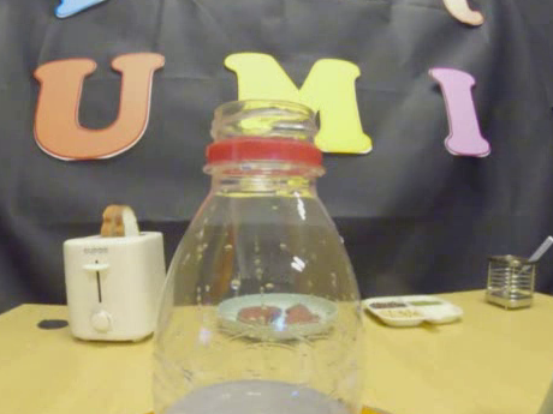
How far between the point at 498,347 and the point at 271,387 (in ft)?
1.51

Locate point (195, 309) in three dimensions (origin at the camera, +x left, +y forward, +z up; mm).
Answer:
(20, 91, -28)

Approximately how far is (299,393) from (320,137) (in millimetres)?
829

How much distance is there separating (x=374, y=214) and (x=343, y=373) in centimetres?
80.6

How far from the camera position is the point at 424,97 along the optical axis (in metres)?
0.95

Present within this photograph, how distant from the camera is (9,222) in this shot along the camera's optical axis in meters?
0.71

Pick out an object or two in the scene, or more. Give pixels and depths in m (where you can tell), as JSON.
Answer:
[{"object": "tray", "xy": [414, 310], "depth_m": 0.611}, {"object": "metal holder", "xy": [511, 281], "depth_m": 0.655}, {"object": "clear plastic bottle", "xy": [256, 328]}, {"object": "white toaster", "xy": [113, 285], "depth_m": 0.479}]

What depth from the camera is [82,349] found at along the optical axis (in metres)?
0.43

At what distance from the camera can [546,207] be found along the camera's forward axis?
0.99 meters

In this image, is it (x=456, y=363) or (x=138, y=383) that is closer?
(x=138, y=383)

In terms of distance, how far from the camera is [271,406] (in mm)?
84

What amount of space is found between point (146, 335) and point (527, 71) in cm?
140.2

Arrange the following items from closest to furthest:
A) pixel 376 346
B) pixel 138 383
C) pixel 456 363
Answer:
pixel 138 383 < pixel 456 363 < pixel 376 346

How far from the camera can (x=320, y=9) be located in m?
0.94

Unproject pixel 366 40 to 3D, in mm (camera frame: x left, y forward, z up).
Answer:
(-242, 956, 522)

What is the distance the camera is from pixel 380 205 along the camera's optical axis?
0.88 m

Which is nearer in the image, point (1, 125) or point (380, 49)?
point (1, 125)

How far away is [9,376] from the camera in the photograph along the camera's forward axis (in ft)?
1.03
